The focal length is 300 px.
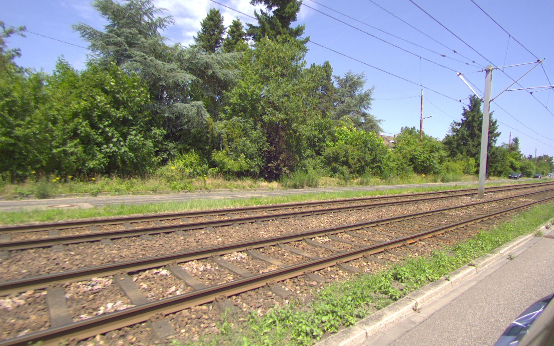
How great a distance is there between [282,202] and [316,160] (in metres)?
16.5

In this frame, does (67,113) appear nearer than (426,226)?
No

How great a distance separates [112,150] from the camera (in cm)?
1438

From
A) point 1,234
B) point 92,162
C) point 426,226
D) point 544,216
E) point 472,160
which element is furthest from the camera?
point 472,160

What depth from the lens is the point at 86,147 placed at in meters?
14.4

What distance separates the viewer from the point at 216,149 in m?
19.4

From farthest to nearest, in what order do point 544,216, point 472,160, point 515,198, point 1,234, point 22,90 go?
point 472,160 > point 515,198 > point 22,90 > point 544,216 > point 1,234

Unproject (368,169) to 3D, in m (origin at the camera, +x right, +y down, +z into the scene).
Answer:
(8.87, -0.28, 29.38)

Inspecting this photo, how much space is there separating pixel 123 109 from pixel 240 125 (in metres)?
7.14

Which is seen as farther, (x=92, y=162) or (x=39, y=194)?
(x=92, y=162)

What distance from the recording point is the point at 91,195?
13.3 metres

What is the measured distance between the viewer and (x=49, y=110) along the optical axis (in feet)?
43.2

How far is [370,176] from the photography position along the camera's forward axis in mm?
29699

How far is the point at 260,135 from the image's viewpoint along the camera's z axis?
20.3 metres

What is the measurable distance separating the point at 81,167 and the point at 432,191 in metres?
19.4

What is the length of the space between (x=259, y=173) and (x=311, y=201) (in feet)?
29.1

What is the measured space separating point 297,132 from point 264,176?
375 cm

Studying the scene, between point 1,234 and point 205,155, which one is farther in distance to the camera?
point 205,155

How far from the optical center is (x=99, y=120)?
1462 centimetres

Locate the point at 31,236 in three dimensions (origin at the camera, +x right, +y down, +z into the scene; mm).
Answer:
(-4825, 1205, 6004)

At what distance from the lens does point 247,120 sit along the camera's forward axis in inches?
814

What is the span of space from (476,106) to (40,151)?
65.2 meters

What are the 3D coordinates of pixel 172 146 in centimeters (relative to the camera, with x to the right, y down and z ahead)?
(-607, -145, 1773)
